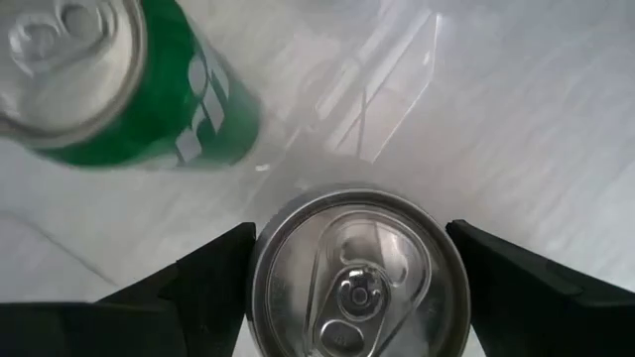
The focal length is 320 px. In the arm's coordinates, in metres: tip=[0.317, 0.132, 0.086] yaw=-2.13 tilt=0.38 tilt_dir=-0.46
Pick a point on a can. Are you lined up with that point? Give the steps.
Can: at (358, 288)
Spot straight below the gripper: (354, 233)
Gap right in the picture ~ -0.001 m
Gap up in the picture ~ -0.010 m
Picture right, in the arm's axes = (cos(yaw), sin(yaw)) = (cos(-2.13), sin(-2.13)) = (-0.531, -0.848)
Picture up, in the arm's axes = (-sin(yaw), cos(yaw)) = (0.848, -0.531)
Move = gap right * picture right + gap up * picture up = -0.001 * (-0.531, -0.848) + (-0.010) * (0.848, -0.531) = (-0.008, 0.006) m
Target = tip + move = (0.317, 0.132) + (-0.008, 0.006) = (0.309, 0.138) m
Distance to move = sqrt((-0.008)**2 + 0.006**2) = 0.010 m
Lined up (within 0.02 m)? 0.010 < 0.02, so yes
